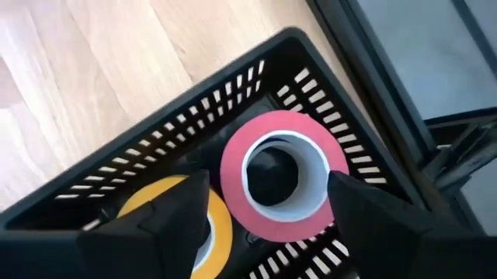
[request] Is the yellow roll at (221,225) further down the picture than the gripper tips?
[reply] yes
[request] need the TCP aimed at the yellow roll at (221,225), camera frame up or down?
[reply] down
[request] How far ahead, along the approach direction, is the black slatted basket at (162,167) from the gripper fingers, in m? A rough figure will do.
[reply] 0.04
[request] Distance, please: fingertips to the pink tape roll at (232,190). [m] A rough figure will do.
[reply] 0.02
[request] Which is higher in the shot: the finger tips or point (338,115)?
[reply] point (338,115)
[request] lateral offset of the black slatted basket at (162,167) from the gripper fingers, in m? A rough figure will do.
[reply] left 0.06
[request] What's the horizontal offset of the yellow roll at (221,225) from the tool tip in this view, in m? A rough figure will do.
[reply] left 0.02
